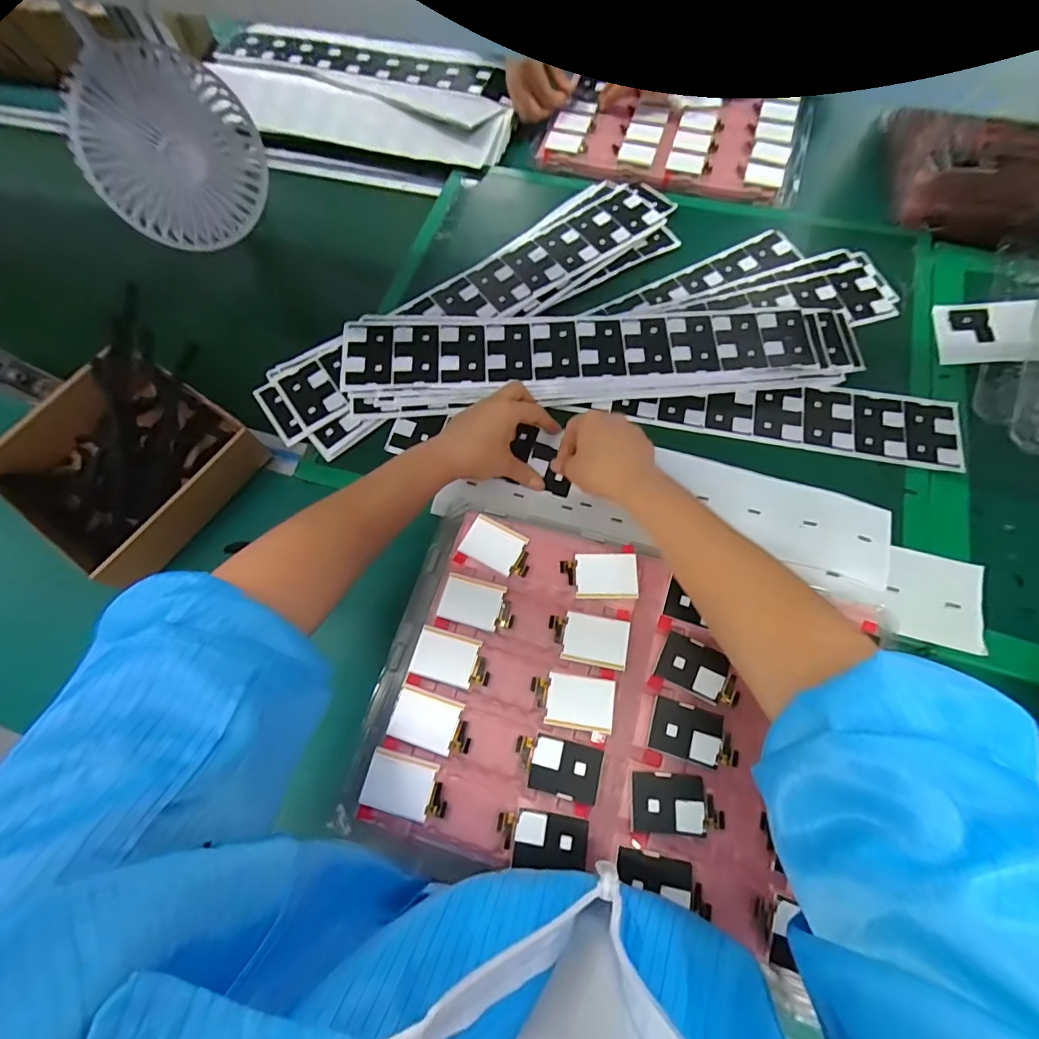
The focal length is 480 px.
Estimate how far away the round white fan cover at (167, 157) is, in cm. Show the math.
Opposite edges: (168, 46), (168, 247)
True size ≈ 17.8 cm
Apparent size = 247 − 46 = 201 px
Distance = focal length × true size / apparent size = 480 × 17.8 / 201 = 42.5 cm
